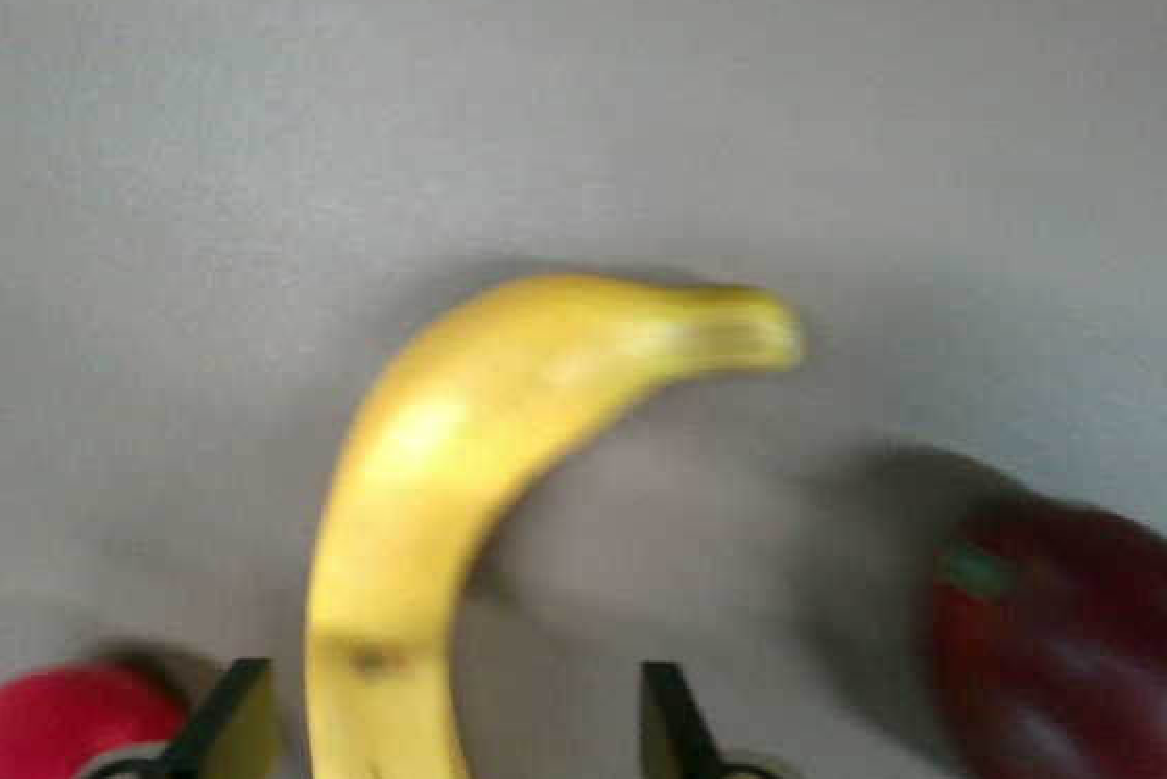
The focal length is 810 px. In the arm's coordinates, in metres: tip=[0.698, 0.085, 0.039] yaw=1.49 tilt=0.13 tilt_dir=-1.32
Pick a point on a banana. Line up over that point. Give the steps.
Banana: pixel (424, 510)
Where the gripper would land: (487, 631)
Gap right in the image ~ -0.007 m
Gap up in the image ~ 0.041 m
Image right, in the arm's axes = (cos(yaw), sin(yaw)) = (cos(1.49), sin(1.49)) = (0.081, 0.997)
Image up, in the arm's axes = (-sin(yaw), cos(yaw)) = (-0.997, 0.081)
Move = gap right * image right + gap up * image up = -0.007 * (0.081, 0.997) + 0.041 * (-0.997, 0.081) = (-0.041, -0.004) m
Target = tip + move = (0.698, 0.085) + (-0.041, -0.004) = (0.657, 0.081) m
Length of the move = sqrt((-0.041)**2 + (-0.004)**2) = 0.041 m
Lined up to begin with (within 0.02 m)? 0.041 >= 0.02, so no
